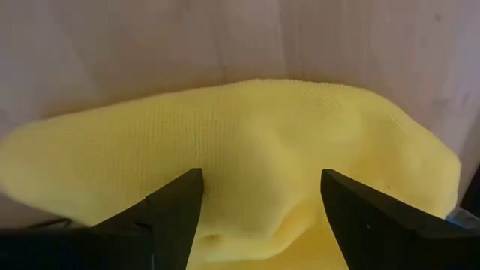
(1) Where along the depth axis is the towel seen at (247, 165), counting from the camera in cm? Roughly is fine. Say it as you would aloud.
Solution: twelve centimetres
